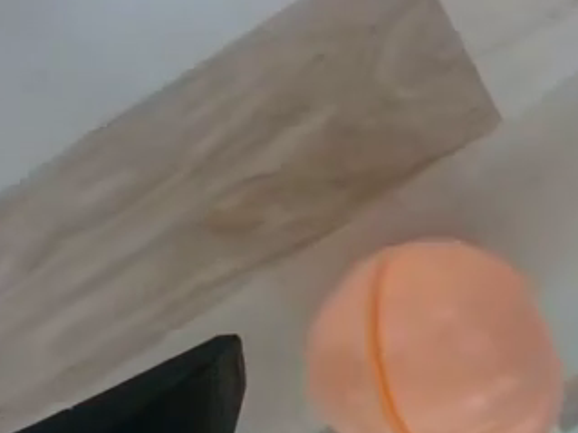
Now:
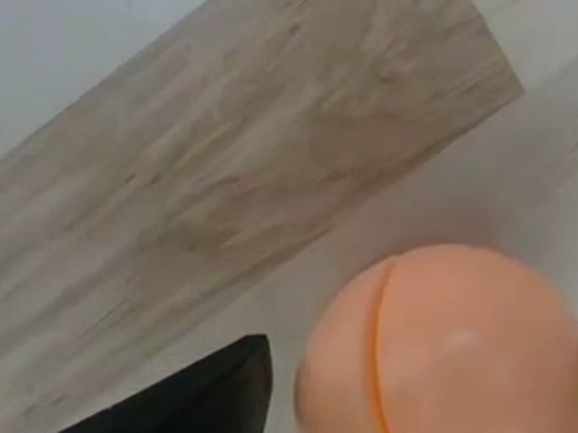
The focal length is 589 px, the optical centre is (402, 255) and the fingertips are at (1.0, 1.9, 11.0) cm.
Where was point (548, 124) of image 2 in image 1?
[521, 147]
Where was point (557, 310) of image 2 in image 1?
[523, 298]
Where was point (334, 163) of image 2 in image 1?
[345, 170]
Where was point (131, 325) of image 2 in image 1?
[163, 297]
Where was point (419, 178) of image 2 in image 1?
[415, 186]
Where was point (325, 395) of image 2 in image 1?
[336, 356]
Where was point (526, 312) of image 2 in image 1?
[497, 298]
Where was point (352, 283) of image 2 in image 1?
[357, 270]
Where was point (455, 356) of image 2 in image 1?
[441, 329]
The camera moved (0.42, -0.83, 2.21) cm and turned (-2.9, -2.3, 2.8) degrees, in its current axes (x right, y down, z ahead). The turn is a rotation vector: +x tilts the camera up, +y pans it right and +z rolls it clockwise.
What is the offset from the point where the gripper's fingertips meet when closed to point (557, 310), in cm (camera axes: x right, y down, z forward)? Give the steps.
In image 1: (523, 298)
Lens distortion: small
With the camera's turn undone = (523, 298) rotated by (2.9, 2.3, -2.8) degrees = (549, 262)
Shift in y = 262 - 310 = -48 px
Pixels from centre = 262 - 255 = 7 px
Depth = (focal length × move down - pixels from centre × move ahead) / shift = (589 × (-0.83) - 7 × 2.21) / (-48) = (-488.87 - 15.47) / (-48) = -504.34 / (-48) = 10.5 cm
Right of the camera = (x - centre x) × depth / focal length = (557 - 402) × 10.5 / 589 = 2.8 cm
Down from the camera = (y - centre y) × depth / focal length = (310 - 255) × 10.5 / 589 = 1.0 cm
From the fingertips = (right, down, depth) - fingertips = (2.8, 1.0, 10.5) - (1.0, 1.9, 11.0) = (1.8, -0.9, -0.5) cm
If I closed now, would that point be between the fingertips? maybe
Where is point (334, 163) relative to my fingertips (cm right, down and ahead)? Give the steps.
In image 1: (345, 170)
Lens distortion: small
With the camera's turn undone = (345, 170) rotated by (2.9, 2.3, -2.8) degrees = (364, 142)
Shift in x = 364 - 334 = 30 px
Pixels from centre = 364 - 402 = -38 px
Depth = (focal length × move right - pixels from centre × move ahead) / shift = (589 × 0.42 - (-38) × 2.21) / 30 = (247.38 - (-83.98)) / 30 = 331.36 / 30 = 11.0 cm
Right of the camera = (x - centre x) × depth / focal length = (334 - 402) × 11.0 / 589 = -1.3 cm
Down from the camera = (y - centre y) × depth / focal length = (163 - 255) × 11.0 / 589 = -1.7 cm
From the fingertips = (right, down, depth) - fingertips = (-1.3, -1.7, 11.0) - (1.0, 1.9, 11.0) = (-2.3, -3.6, 0.0) cm
If I closed now, would that point be between the fingertips? no
